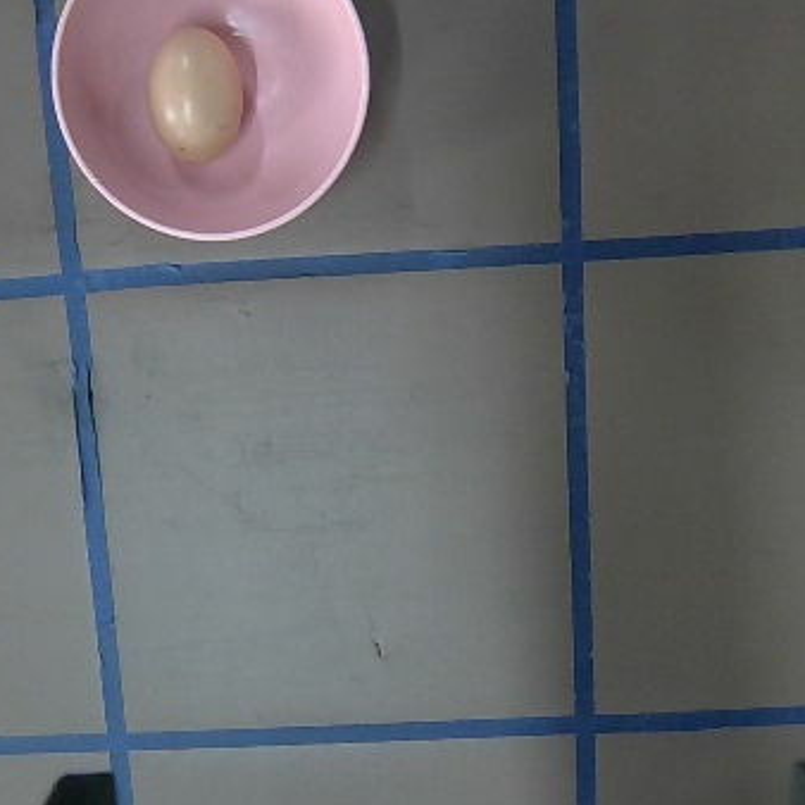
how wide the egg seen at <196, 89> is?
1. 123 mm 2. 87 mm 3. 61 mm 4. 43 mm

4

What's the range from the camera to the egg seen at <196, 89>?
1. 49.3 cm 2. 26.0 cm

1

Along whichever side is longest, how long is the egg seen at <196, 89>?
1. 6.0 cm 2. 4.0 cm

1

